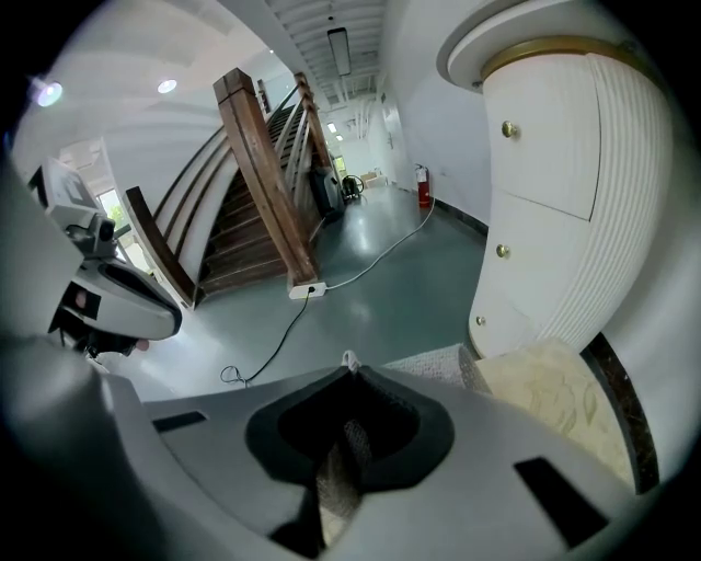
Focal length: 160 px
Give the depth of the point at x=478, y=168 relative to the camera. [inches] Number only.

31.3

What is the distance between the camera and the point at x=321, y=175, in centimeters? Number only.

178.2

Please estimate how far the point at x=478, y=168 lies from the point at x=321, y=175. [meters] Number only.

1.665

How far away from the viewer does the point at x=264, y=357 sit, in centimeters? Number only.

65.7

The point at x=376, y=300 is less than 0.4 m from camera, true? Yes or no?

no

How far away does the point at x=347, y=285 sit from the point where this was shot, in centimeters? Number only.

92.5

